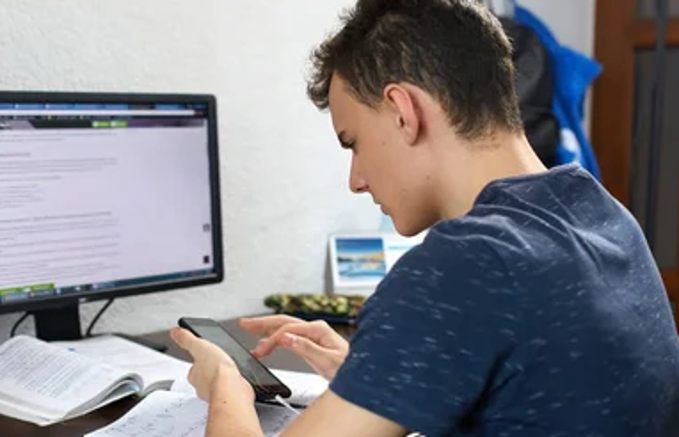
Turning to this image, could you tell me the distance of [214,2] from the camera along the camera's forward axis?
74.7 inches

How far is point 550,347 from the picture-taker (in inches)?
32.7

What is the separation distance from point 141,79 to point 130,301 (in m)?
0.41

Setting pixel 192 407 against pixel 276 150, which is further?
pixel 276 150

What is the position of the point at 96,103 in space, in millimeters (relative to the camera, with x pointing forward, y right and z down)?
(1514, -380, -180)

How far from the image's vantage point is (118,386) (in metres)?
1.30

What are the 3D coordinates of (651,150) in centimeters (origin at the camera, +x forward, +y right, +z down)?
(276, 87, -19)

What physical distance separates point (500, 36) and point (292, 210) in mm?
1039

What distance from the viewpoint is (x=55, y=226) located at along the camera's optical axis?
58.2 inches

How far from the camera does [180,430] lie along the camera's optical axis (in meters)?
1.16

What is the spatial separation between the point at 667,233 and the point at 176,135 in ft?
5.44

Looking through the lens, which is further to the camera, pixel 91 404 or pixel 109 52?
pixel 109 52

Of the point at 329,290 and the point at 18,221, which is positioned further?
the point at 329,290

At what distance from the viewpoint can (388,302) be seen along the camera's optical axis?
0.85 metres

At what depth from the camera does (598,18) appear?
285cm

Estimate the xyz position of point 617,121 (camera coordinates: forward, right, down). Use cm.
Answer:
(281, 79, -28)

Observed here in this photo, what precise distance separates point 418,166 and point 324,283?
1109 mm

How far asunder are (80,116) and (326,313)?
622 millimetres

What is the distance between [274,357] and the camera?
5.13 ft

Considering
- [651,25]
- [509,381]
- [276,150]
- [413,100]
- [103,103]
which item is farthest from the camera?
[651,25]

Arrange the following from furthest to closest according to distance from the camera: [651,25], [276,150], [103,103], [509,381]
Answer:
[651,25] → [276,150] → [103,103] → [509,381]

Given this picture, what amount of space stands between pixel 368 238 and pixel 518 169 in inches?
42.8

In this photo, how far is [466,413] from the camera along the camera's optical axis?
0.84m
